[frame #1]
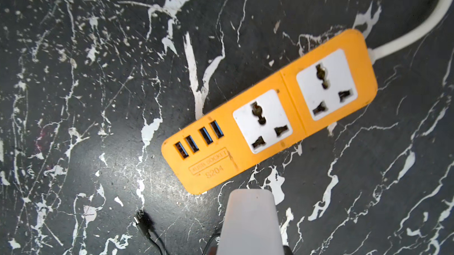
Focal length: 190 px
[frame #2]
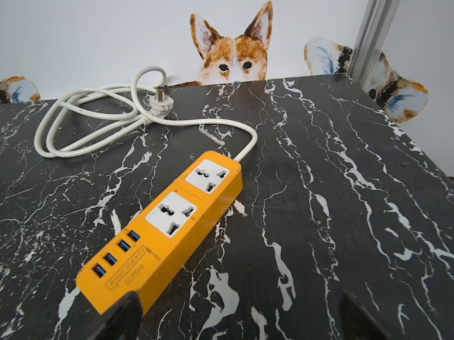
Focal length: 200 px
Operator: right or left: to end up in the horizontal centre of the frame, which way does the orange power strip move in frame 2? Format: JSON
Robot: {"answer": "right"}
